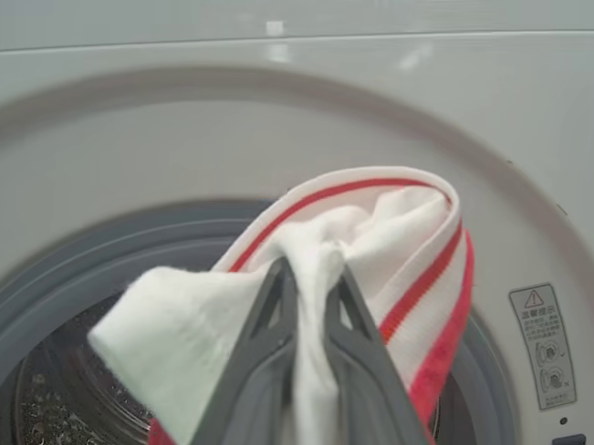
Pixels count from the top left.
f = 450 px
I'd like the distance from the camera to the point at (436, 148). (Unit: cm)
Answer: The point at (436, 148) sits about 23.2 centimetres away.
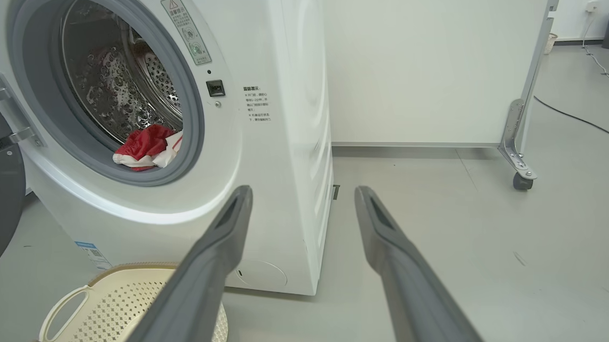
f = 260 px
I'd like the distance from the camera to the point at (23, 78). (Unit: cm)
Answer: The point at (23, 78) sits about 40.7 centimetres away.
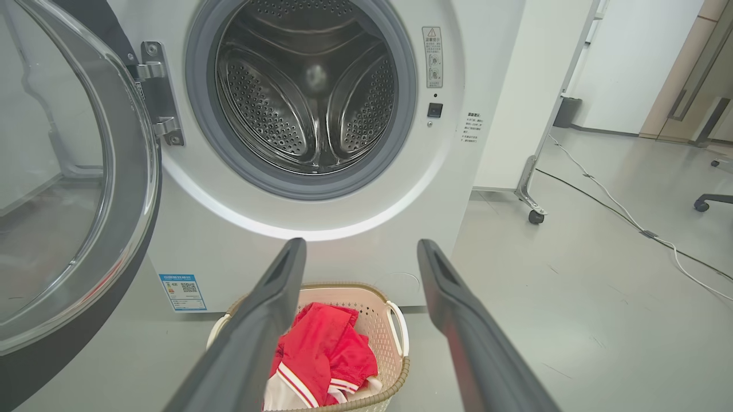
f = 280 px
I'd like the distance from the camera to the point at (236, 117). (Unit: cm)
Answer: The point at (236, 117) sits about 46.6 centimetres away.
